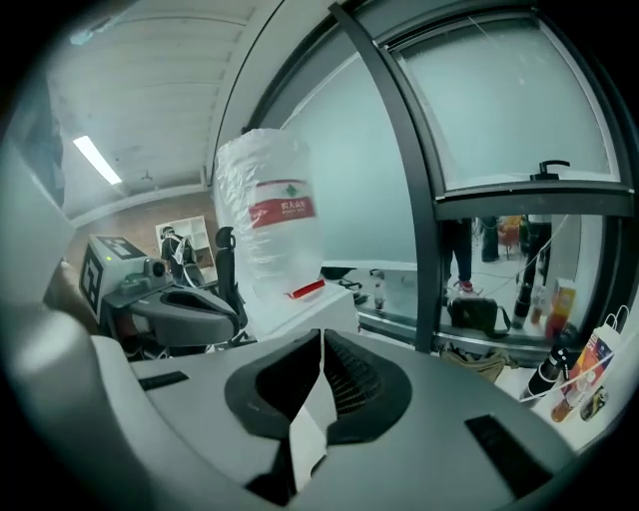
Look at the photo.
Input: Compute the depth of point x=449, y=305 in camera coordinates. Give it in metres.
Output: About 0.650 metres
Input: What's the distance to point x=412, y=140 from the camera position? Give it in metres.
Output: About 0.420 metres
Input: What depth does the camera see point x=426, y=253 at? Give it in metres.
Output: About 0.514 metres
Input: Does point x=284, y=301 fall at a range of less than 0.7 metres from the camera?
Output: Yes
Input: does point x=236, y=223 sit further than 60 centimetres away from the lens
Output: No
